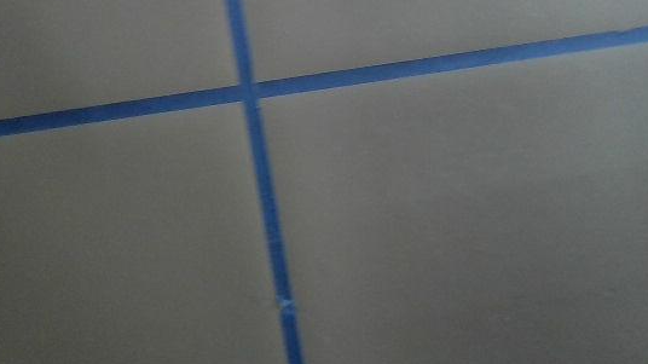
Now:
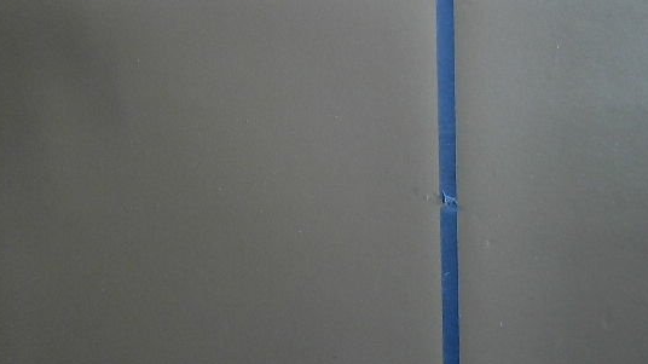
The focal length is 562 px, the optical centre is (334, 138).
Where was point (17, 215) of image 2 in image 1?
out of view
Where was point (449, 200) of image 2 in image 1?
[286, 303]
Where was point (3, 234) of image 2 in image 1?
out of view
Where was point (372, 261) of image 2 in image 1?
out of view
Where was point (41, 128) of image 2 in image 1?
out of view
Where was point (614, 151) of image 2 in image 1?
[431, 240]
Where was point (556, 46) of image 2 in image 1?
[362, 152]
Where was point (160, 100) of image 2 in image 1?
[2, 246]
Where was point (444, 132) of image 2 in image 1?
[271, 242]
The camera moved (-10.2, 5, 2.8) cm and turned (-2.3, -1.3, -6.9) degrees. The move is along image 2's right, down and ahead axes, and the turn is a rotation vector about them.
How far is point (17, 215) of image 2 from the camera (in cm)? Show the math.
Same point in image 1: out of view, so can't triangulate
Depth ~ 33.2 cm
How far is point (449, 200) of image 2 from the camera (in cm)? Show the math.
Same point in image 1: (286, 303)
Lens distortion: small
Without the rotation = (286, 303) rotated by (2.3, 1.3, 6.9) degrees = (281, 272)
Disparity in x = 281 - 449 = -168 px
Pixels from centre = 281 - 334 = -53 px
Depth = (focal length * move right - pixels from centre * move ahead) / disparity = (562 * (-10.2) - (-53) * 2.8) / (-168) = (-5732.4 - (-148.4)) / (-168) = -5584 / (-168) = 33.2 cm
